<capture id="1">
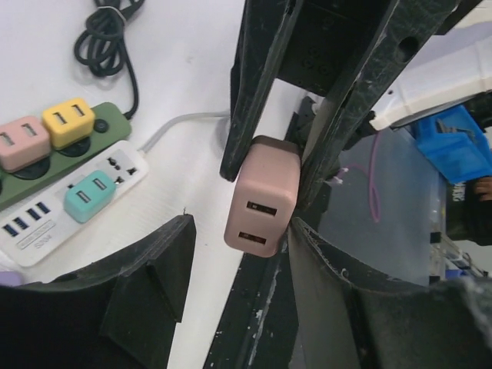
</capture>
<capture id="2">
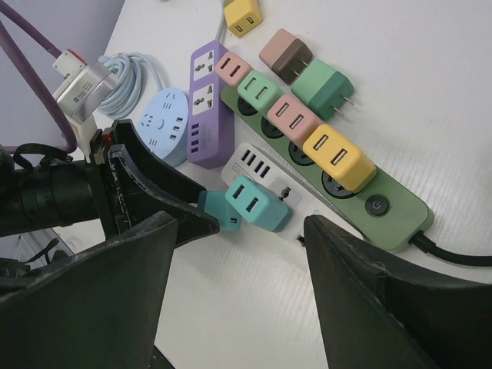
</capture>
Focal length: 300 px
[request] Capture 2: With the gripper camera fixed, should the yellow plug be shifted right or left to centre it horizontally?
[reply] left
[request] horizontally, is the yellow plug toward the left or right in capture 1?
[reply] left
